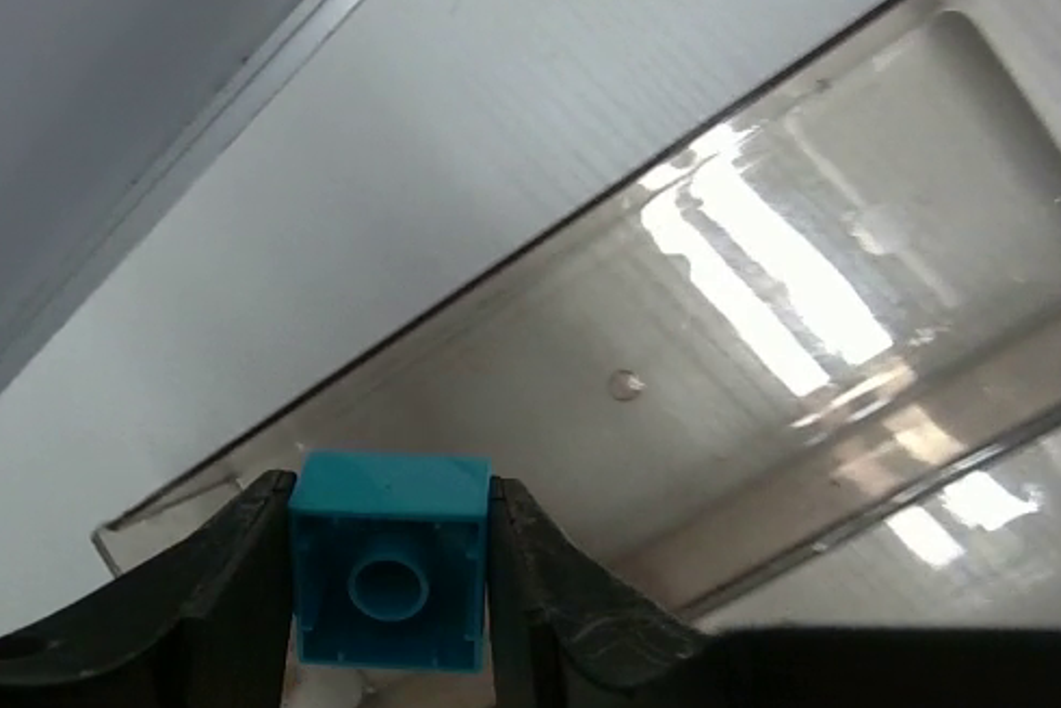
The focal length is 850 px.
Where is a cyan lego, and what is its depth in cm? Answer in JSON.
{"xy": [388, 527], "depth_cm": 13.7}
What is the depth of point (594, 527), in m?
0.23
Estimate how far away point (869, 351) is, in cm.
20.8
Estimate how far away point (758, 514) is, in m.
0.22
